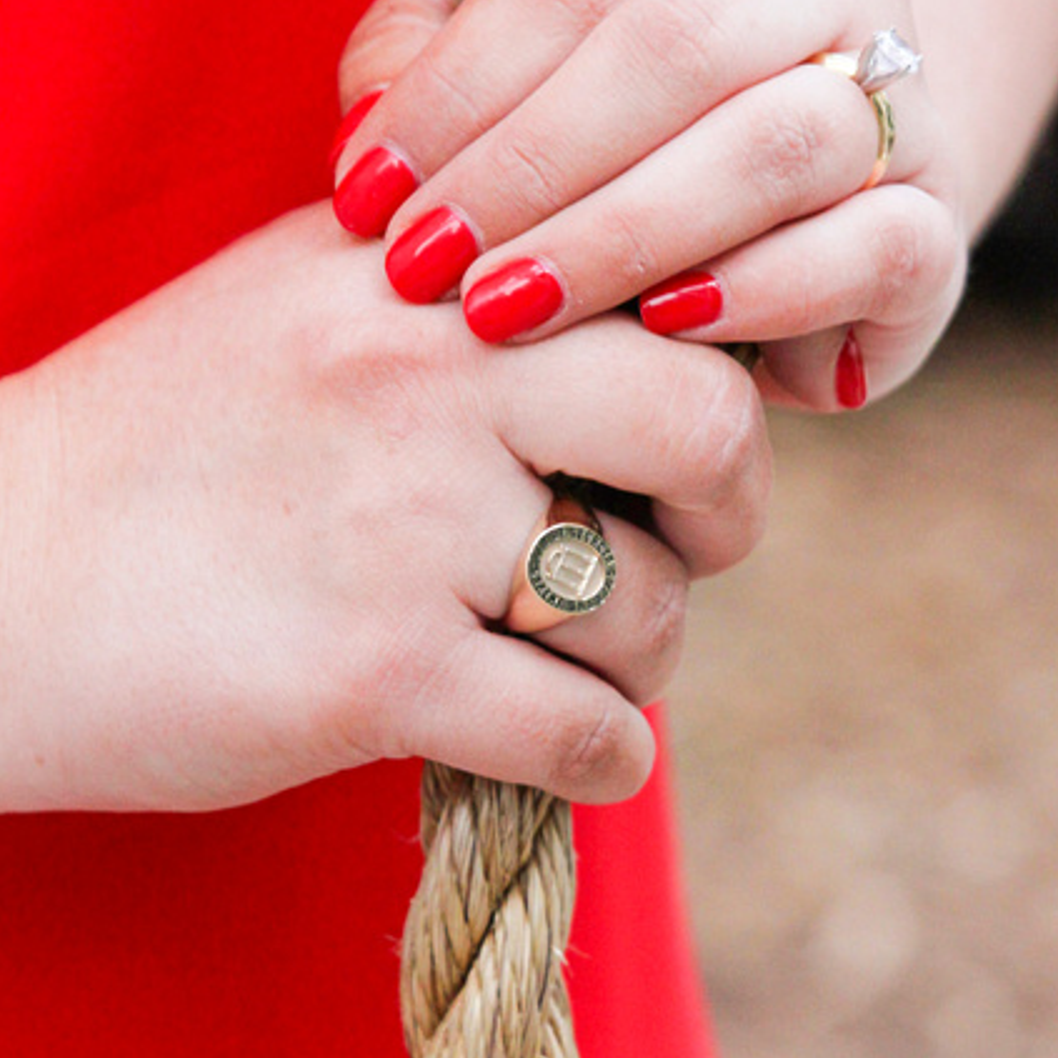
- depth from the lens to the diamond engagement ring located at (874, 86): 51.1 cm
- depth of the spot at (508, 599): 50.2 cm
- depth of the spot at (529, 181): 49.5 cm
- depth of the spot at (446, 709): 49.9 cm
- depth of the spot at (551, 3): 49.6 cm
